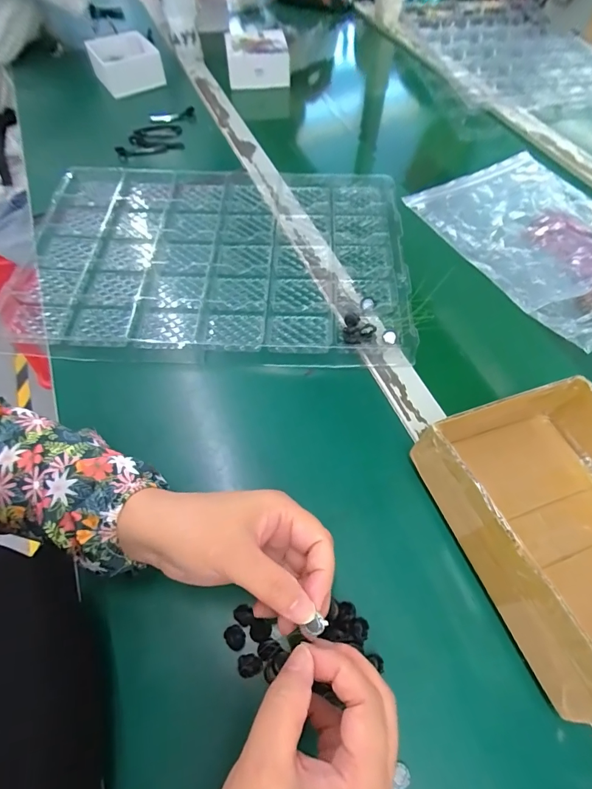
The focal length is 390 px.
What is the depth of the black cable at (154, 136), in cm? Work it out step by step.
Edges: (117, 155), (194, 108)
True size ≈ 14.0 cm
Apparent size = √((194 − 117)² + (155 − 108)²) = 90 px
Distance = focal length × true size / apparent size = 390 × 14.0 / 90 = 60.7 cm
